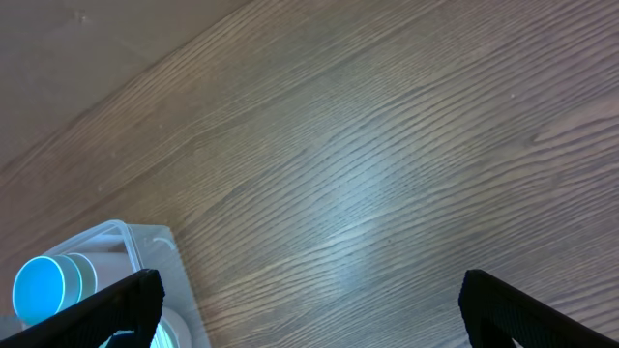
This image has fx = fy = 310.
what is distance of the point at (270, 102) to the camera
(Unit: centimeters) 45.3
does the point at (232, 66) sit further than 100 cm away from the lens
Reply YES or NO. NO
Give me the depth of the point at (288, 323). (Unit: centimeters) 40.9
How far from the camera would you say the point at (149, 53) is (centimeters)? 49.2
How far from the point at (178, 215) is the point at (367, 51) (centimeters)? 36.0
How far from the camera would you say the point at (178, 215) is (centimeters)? 47.1
